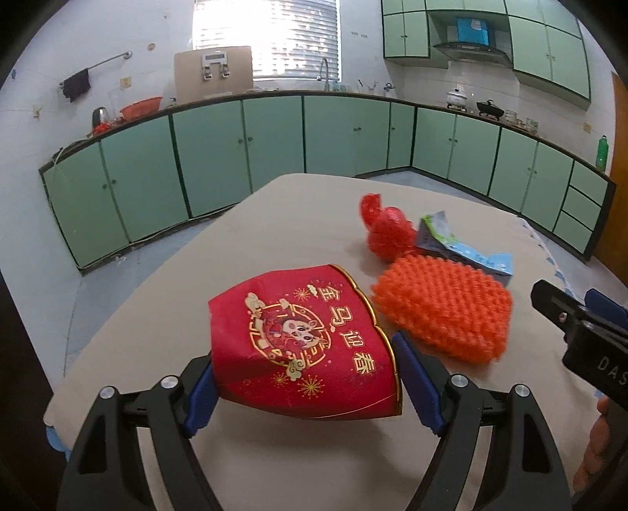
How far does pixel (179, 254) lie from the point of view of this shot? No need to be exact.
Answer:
Approximately 0.27 m.
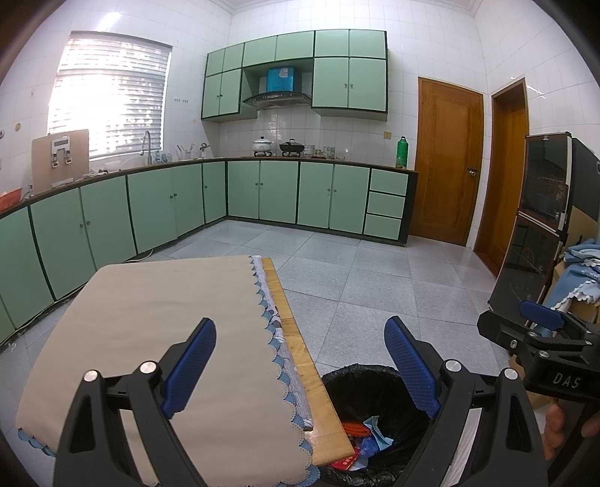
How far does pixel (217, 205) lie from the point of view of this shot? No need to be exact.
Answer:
Approximately 2.49 m.
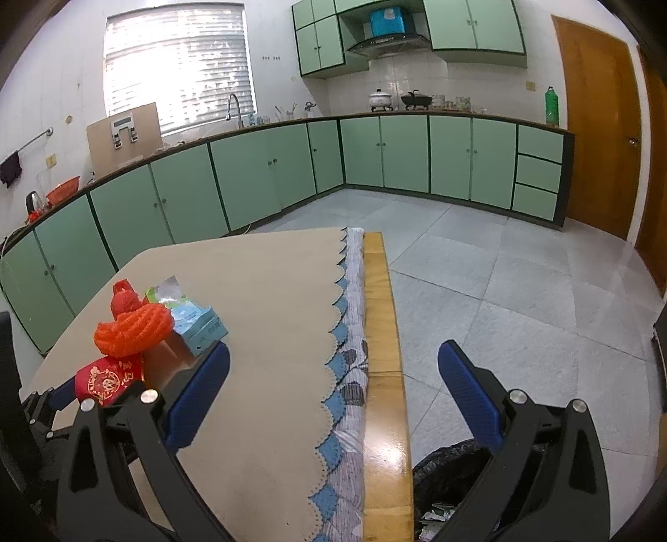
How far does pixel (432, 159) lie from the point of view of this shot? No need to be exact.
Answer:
Approximately 1.81 m.
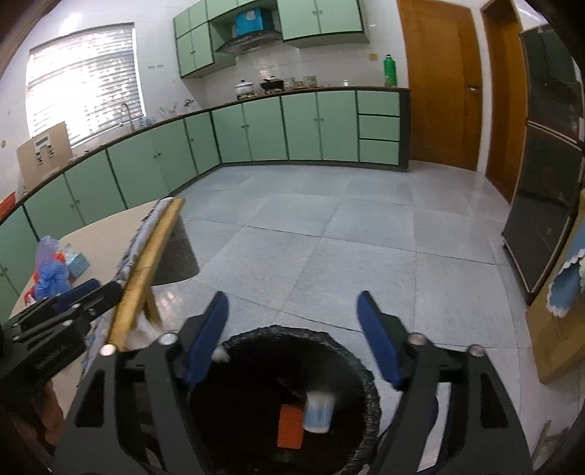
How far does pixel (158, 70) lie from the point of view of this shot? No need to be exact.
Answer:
Approximately 1.75 m.
